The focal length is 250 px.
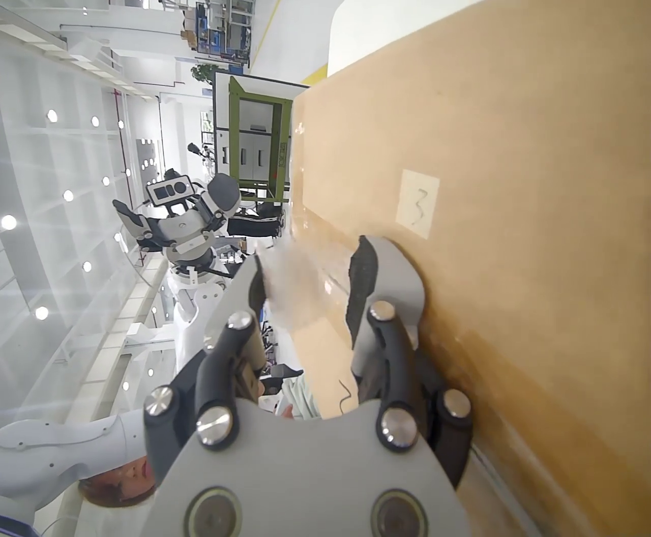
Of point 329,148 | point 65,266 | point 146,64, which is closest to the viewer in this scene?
point 329,148

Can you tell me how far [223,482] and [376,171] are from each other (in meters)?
0.112

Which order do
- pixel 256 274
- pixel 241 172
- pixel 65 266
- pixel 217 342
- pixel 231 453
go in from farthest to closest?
1. pixel 65 266
2. pixel 241 172
3. pixel 256 274
4. pixel 217 342
5. pixel 231 453

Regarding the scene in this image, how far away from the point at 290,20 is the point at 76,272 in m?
5.559

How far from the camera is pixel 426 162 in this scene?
80 millimetres

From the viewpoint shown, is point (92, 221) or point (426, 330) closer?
point (426, 330)

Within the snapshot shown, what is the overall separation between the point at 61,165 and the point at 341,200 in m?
6.441

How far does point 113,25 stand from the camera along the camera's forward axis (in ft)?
13.603

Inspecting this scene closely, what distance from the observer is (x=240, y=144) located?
1.690 meters

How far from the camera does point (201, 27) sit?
4.350 m

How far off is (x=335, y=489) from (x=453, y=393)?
0.044 metres

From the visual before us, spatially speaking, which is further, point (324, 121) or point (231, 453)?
point (324, 121)

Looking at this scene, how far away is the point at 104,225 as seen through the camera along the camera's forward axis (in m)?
5.226

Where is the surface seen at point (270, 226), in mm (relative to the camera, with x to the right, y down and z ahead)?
(-665, -475, 3375)

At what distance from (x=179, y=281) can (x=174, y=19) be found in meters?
6.797

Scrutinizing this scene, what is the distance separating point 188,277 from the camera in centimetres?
38.0

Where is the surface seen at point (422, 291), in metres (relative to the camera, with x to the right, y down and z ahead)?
(0.037, 0.011, 0.085)

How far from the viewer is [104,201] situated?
525.1cm

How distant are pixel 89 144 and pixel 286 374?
6792 mm

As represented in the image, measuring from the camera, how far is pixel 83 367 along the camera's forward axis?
4139 millimetres

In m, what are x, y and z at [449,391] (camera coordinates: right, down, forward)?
(0.040, 0.039, 0.070)

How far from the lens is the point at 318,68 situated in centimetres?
196.3

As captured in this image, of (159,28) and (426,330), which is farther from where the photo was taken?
(159,28)
